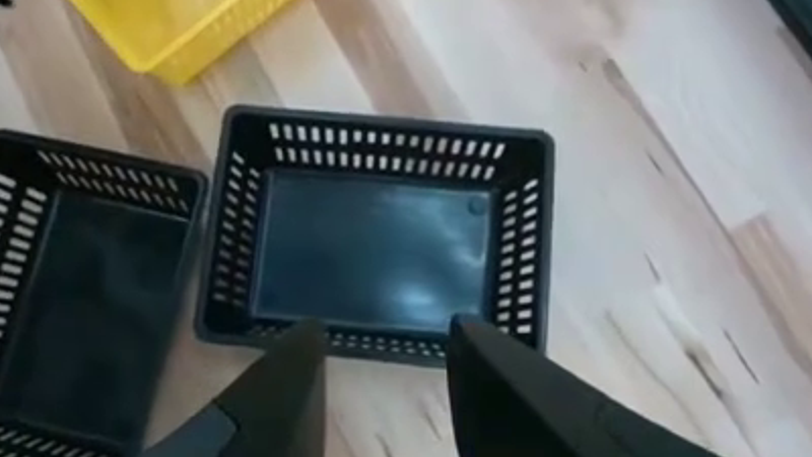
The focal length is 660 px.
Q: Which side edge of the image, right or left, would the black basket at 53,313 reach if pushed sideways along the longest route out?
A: Right.
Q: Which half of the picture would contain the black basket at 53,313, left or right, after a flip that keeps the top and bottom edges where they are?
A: Right.
